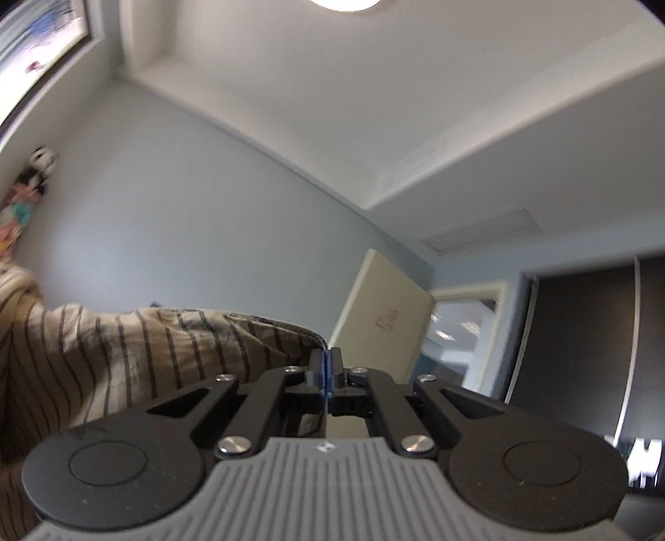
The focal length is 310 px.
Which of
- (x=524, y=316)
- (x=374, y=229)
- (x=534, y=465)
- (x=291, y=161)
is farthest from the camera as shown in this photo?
(x=374, y=229)

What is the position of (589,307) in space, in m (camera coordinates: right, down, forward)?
(1.538, 0.157, 1.326)

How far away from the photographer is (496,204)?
1.669 metres

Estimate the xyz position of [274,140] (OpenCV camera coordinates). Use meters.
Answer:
(-0.393, -1.072, 2.194)

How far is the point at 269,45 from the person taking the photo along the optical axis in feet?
5.189

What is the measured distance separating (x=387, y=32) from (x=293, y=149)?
1.201 metres

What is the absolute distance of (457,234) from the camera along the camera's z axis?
218.1cm

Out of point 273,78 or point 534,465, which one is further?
point 273,78

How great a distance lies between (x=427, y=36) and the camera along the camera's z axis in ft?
3.900

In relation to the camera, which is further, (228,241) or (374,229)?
(374,229)

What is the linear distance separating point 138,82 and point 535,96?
2.711m

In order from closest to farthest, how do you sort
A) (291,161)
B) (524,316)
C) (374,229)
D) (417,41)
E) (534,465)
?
1. (534,465)
2. (417,41)
3. (524,316)
4. (291,161)
5. (374,229)

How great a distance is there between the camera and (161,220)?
1881 mm

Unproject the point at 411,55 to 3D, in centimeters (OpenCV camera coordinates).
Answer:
(47.1, -124.7, 134.3)

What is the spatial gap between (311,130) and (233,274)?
1.274m

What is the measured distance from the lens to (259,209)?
7.130 ft

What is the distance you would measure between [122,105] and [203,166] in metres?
0.929

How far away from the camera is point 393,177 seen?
2.245 m

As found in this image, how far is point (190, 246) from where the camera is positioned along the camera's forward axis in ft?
6.404

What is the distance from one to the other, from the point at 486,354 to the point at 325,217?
1.546 meters

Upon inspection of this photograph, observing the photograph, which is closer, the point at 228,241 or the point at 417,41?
the point at 417,41

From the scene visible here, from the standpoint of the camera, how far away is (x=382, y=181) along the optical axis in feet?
7.924

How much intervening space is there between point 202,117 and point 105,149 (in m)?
0.792
